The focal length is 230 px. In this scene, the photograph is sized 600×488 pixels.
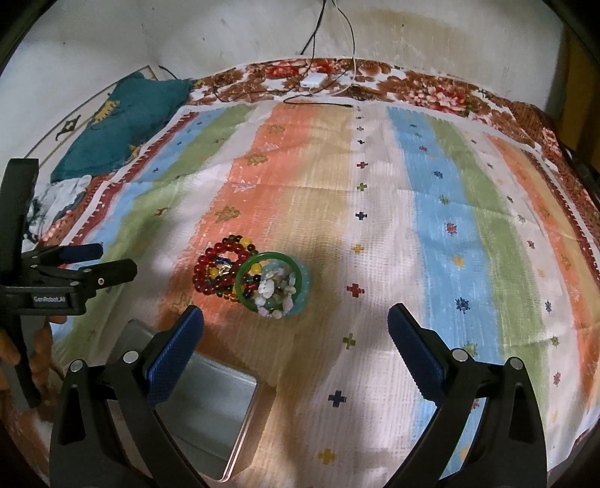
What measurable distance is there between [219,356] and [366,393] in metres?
0.151

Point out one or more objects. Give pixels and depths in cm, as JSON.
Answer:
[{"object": "open metal tin", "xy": [210, 409], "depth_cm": 12.2}, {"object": "striped bedspread", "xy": [431, 233], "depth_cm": 27.8}]

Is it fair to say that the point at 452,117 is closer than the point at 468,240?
No

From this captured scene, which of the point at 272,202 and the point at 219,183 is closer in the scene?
the point at 272,202

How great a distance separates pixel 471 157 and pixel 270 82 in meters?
0.729

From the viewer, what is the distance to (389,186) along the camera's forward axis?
332mm

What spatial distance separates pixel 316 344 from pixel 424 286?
14.0 cm

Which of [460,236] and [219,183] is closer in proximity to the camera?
[460,236]

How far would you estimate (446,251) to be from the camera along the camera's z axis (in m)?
0.260

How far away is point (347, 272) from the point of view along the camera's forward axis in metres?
0.258

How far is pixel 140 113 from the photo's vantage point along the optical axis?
562 millimetres

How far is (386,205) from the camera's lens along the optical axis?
1.022ft

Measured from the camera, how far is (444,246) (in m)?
0.266

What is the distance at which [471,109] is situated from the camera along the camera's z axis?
21.45 inches

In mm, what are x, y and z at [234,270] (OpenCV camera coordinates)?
(-77, 29, 268)

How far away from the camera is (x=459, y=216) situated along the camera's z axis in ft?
0.959

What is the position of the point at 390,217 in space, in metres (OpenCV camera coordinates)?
(0.125, -0.039, 0.298)

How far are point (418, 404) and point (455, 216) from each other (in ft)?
0.879
